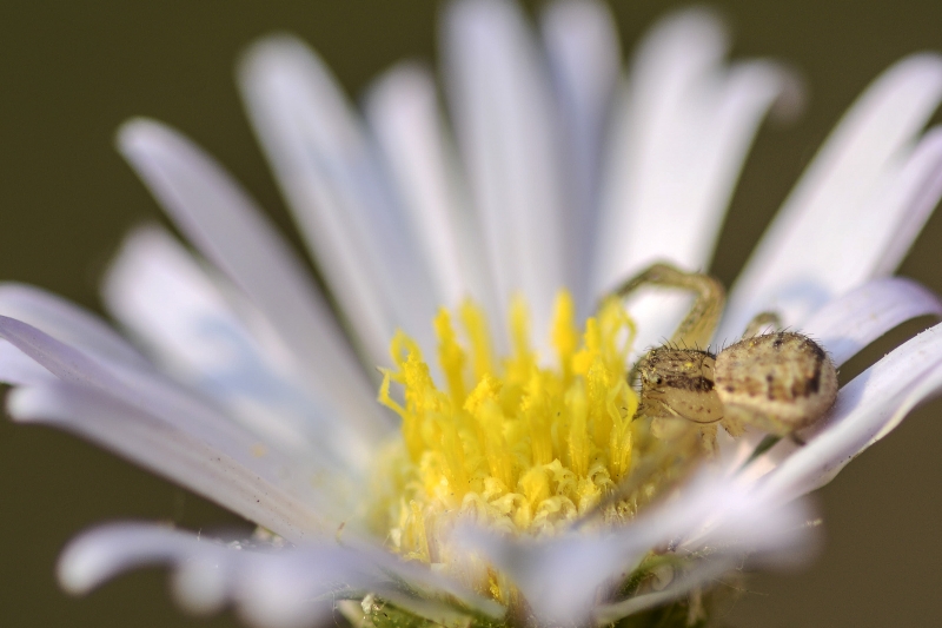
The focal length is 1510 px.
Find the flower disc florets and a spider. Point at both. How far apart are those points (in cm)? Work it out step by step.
Flower disc florets: at (508, 431), depth ≈ 5.0 cm
Spider: at (732, 372), depth ≈ 4.6 cm
Difference in the image plane ≈ 0.7 cm
Depth difference = 5.0 - 4.6 = 0.4 cm
Total distance = √(difference in the image plane² + depth difference²) = √(0.7² + 0.4²) = 0.8 cm
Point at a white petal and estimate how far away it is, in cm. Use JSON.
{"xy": [623, 547], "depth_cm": 3.8}
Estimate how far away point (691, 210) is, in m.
0.063
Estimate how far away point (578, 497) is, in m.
0.048
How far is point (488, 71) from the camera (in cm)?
6.8
